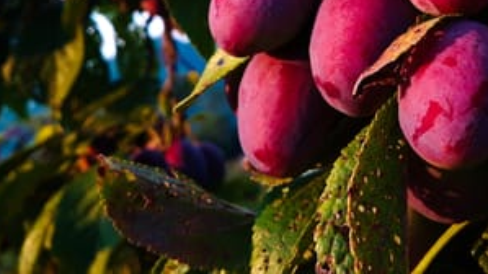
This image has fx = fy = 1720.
What is the true 3D distance from pixel (270,67) to the plum located at (459,95)? A rough figure will do. -> ~73 mm
What's the depth of the plum located at (459,95) in this frame? A rough figure will do. -> ~460 mm
Give the depth of pixel (270,67) relative to the camera. A rough figure will do. -> ~510 mm
how far between pixel (297,75) and pixel (377,28)
A rough figure will do. -> ~36 mm
